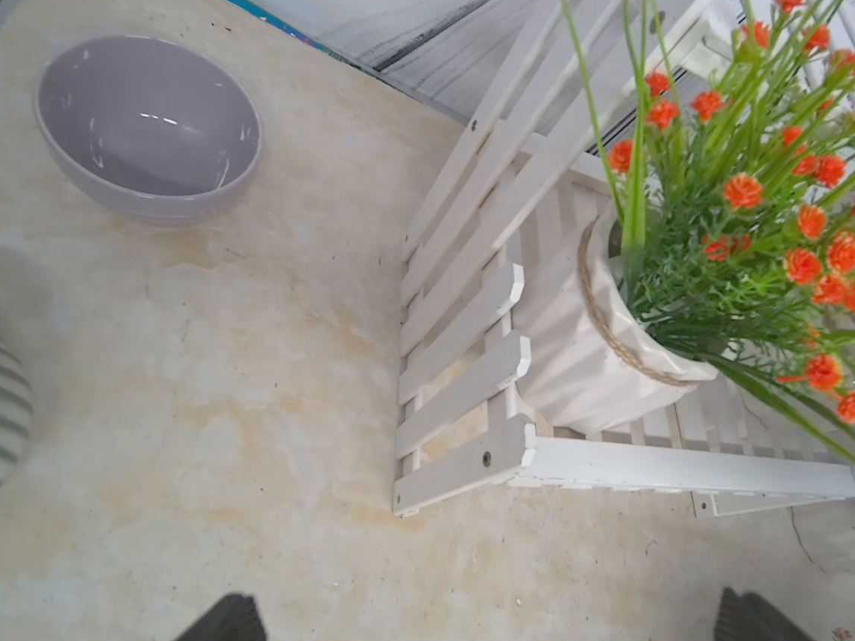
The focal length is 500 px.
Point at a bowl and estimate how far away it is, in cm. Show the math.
Pixel: (147, 118)
Endpoints: (105, 205), (184, 48)
Size in pixels = sqrt((184 - 105)**2 + (205 - 48)**2) = 176 px
Physical size ~ 11.3 cm
Depth = focal length * physical size / size in pixels = 500 * 11.3 / 176 = 32.1 cm
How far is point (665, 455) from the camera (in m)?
0.275
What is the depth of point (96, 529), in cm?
26.4
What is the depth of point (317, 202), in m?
0.400
